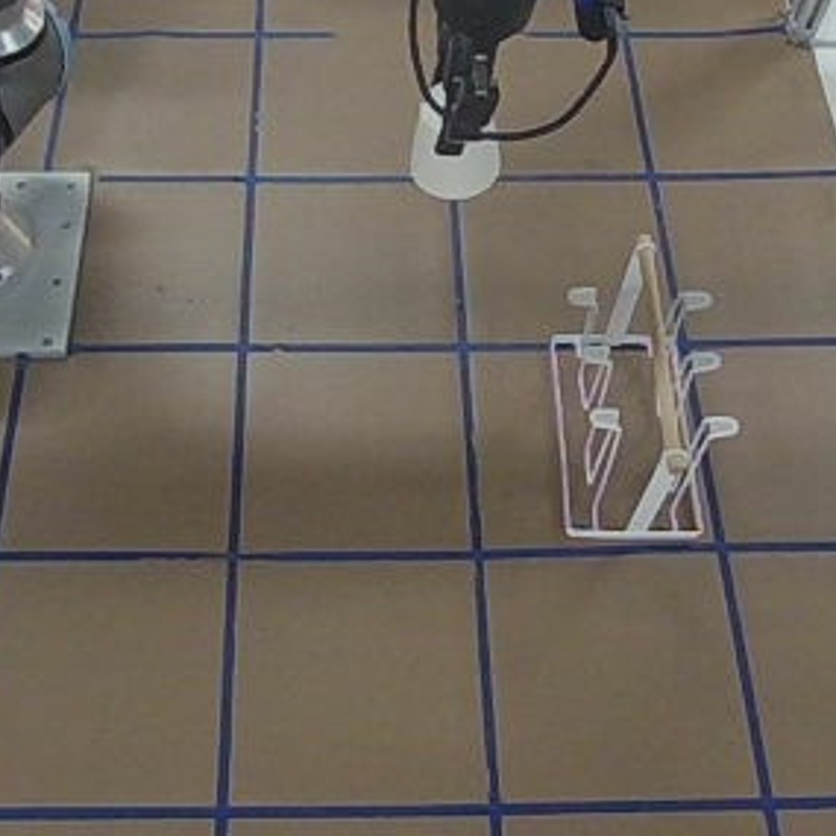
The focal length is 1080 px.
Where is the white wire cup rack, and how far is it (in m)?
(632, 444), 1.117 m
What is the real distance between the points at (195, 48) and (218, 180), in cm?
22.5
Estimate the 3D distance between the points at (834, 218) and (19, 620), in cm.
100.5
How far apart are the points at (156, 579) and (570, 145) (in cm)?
72.1
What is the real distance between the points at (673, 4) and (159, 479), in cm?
93.9
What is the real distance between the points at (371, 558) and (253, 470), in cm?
15.4
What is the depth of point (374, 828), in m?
0.940
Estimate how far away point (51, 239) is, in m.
1.237
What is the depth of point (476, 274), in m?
1.229
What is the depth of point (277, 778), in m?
0.959
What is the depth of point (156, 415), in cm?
114.7
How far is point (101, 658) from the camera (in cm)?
101.4
